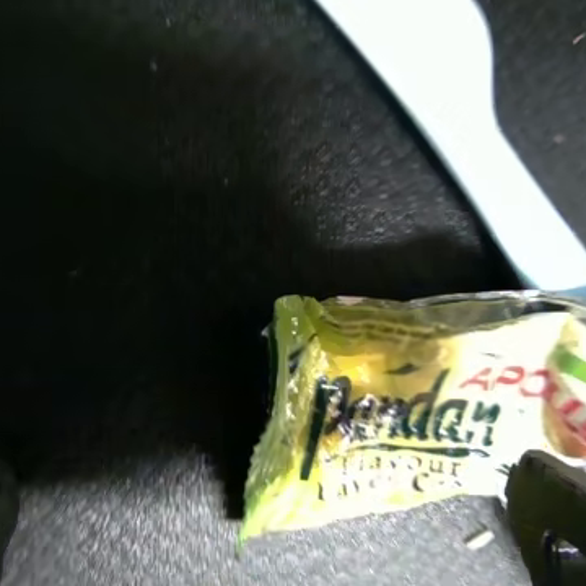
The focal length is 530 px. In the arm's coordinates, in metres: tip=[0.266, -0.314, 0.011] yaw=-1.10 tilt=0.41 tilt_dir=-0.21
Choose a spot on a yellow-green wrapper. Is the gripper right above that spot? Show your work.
Yellow-green wrapper: at (424, 414)
Going straight down, the gripper lands at: (252, 468)
Offset right in the image ≈ 0.037 m
Offset up in the image ≈ 0.007 m
Image right, in the arm's axes = (cos(yaw), sin(yaw)) = (cos(-1.10), sin(-1.10)) = (0.454, -0.891)
Image up, in the arm's axes = (-sin(yaw), cos(yaw)) = (0.891, 0.454)
Move = offset right * image right + offset up * image up = 0.037 * (0.454, -0.891) + 0.007 * (0.891, 0.454) = (0.023, -0.030) m
Target = tip + move = (0.266, -0.314) + (0.023, -0.030) = (0.289, -0.344) m
Length of the move = sqrt(0.023^2 + (-0.030)^2) = 0.038 m
Lined up (within 0.02 m)? 0.038 >= 0.02, so no
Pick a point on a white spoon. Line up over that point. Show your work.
White spoon: at (474, 147)
Going straight down, the gripper lands at: (252, 468)
Offset right in the image ≈ 0.048 m
Offset up in the image ≈ 0.062 m
Image right, in the arm's axes = (cos(yaw), sin(yaw)) = (cos(-1.10), sin(-1.10)) = (0.454, -0.891)
Image up, in the arm's axes = (-sin(yaw), cos(yaw)) = (0.891, 0.454)
Move = offset right * image right + offset up * image up = 0.048 * (0.454, -0.891) + 0.062 * (0.891, 0.454) = (0.077, -0.015) m
Target = tip + move = (0.266, -0.314) + (0.077, -0.015) = (0.343, -0.329) m
Length of the move = sqrt(0.077^2 + (-0.015)^2) = 0.078 m
Lined up before moving (within 0.02 m)? 0.078 >= 0.02, so no
